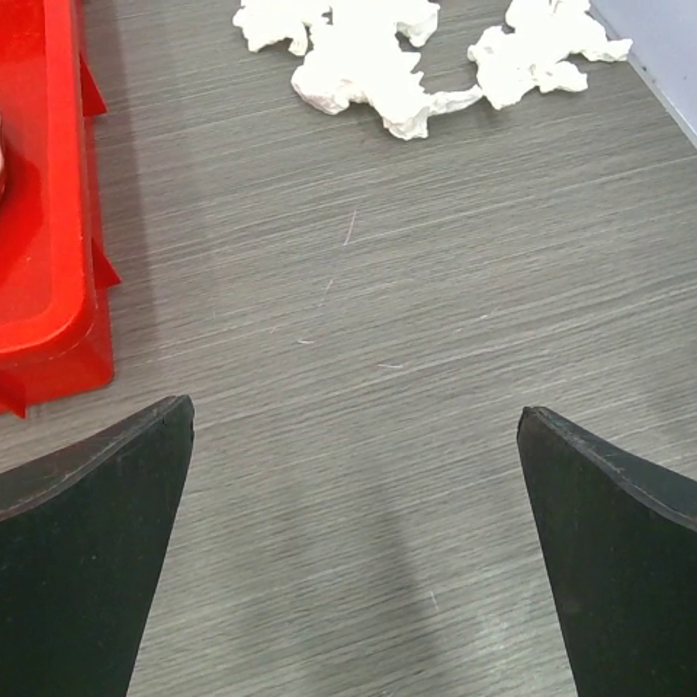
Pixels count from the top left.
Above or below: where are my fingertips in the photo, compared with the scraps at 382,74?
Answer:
below
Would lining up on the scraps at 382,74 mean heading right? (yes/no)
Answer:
yes
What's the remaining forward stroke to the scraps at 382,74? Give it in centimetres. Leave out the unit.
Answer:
30.3
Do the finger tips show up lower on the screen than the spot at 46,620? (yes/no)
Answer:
no
